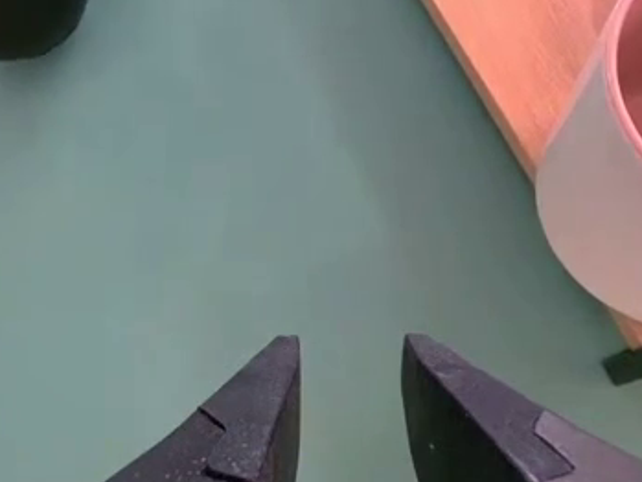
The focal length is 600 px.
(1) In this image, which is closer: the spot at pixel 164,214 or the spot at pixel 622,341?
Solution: The spot at pixel 622,341.
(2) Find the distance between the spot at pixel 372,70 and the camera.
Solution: Around 33.1 cm.
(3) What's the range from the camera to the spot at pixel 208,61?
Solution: Around 34.8 cm.
